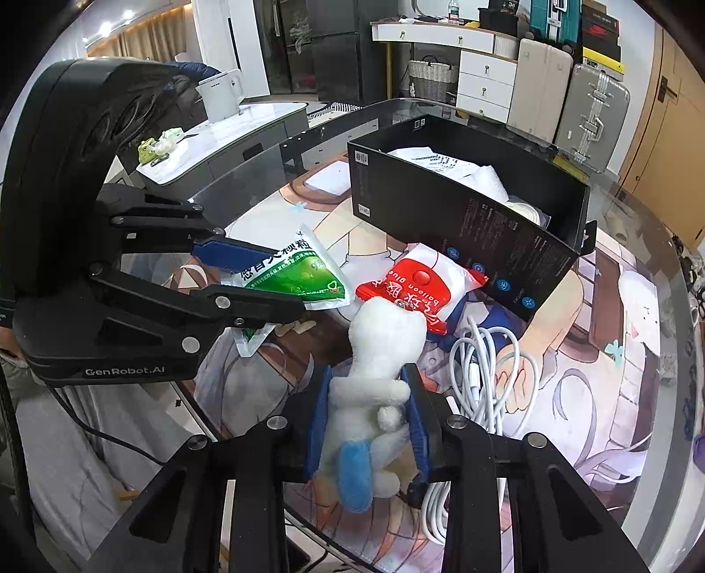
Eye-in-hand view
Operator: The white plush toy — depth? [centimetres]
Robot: 10.0 cm
